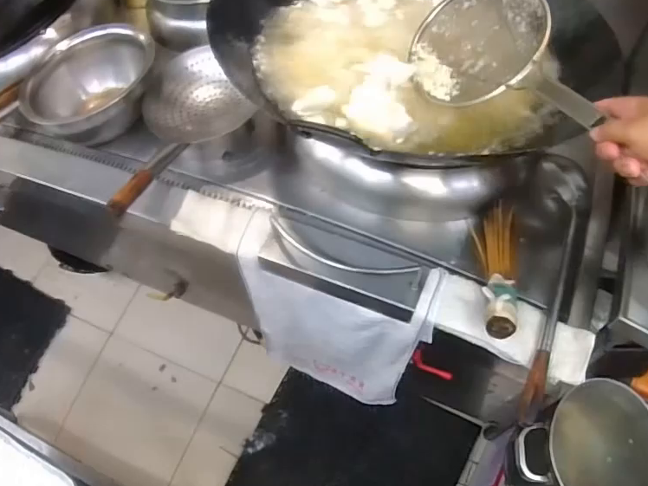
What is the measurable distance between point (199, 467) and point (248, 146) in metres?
0.902

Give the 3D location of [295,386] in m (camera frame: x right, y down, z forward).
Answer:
(-0.085, 0.421, 1.531)

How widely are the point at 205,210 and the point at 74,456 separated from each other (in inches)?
40.09

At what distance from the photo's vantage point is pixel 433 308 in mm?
789

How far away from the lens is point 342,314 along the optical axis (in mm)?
893

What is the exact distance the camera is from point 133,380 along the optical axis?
1539 millimetres

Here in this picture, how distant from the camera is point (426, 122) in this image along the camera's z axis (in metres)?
0.792

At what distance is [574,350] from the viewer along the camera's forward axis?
2.470ft

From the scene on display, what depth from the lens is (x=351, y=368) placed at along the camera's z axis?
3.496 feet

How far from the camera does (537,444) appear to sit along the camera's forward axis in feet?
2.904

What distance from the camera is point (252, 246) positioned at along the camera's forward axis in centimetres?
85.2

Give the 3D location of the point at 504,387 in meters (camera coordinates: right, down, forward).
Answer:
(0.513, 0.396, 1.410)

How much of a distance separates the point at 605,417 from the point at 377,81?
0.781 m

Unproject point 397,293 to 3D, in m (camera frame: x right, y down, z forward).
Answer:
(0.112, 0.076, 0.806)

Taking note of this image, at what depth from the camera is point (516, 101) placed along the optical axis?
2.741 ft
